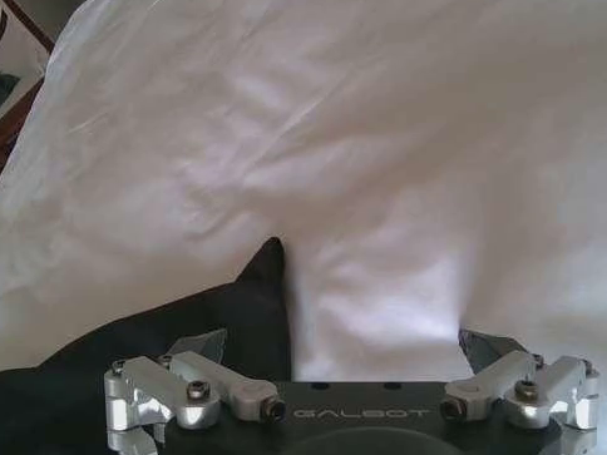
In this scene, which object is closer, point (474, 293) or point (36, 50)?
point (474, 293)

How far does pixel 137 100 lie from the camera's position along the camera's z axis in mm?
664

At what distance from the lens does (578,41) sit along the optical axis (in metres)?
0.26

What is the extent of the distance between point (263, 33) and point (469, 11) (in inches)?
9.84

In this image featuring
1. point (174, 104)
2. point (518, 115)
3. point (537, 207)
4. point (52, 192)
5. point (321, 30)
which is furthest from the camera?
point (52, 192)

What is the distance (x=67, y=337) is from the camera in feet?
1.54

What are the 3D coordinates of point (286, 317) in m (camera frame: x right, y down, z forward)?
(-0.009, 0.052, 0.282)

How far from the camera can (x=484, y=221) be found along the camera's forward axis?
234 mm

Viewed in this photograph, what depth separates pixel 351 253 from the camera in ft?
0.94

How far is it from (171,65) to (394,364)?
21.73 inches

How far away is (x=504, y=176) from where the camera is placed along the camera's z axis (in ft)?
0.79

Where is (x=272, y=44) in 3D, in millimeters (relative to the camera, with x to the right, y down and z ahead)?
(-31, -185, 496)

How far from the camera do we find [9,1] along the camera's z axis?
8.142 feet

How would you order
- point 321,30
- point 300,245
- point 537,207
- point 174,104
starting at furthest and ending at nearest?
point 174,104 → point 321,30 → point 300,245 → point 537,207

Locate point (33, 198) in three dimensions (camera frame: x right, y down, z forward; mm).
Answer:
(-387, -41, 714)

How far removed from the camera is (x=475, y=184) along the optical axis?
9.84 inches

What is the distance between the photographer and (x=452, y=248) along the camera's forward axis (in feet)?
0.78

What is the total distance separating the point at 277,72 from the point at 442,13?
0.554ft

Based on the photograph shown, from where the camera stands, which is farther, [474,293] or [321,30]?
[321,30]

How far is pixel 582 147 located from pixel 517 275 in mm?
68

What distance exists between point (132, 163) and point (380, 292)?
0.40m

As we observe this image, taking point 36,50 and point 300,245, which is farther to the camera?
point 36,50

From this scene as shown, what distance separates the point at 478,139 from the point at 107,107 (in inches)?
24.38
